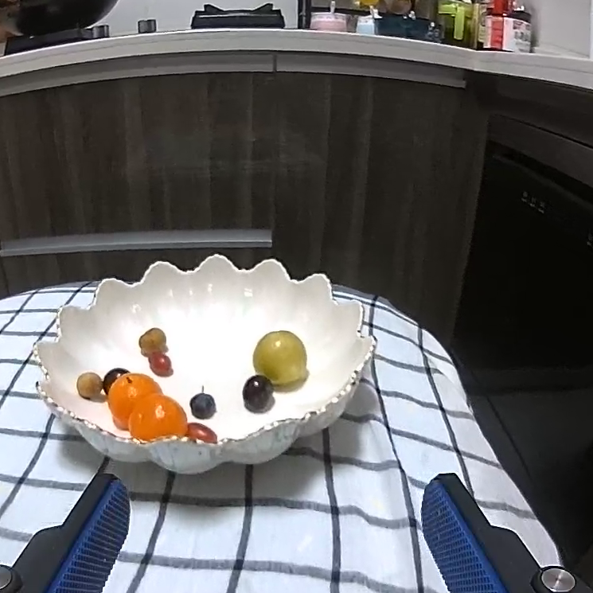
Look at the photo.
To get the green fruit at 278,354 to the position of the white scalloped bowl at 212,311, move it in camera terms 6.9 cm to the left, 4.3 cm up and 9.6 cm forward.
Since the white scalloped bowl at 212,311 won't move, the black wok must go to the right in the image to meet it.
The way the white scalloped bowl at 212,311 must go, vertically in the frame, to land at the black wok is up.
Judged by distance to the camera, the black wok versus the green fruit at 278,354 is farther.
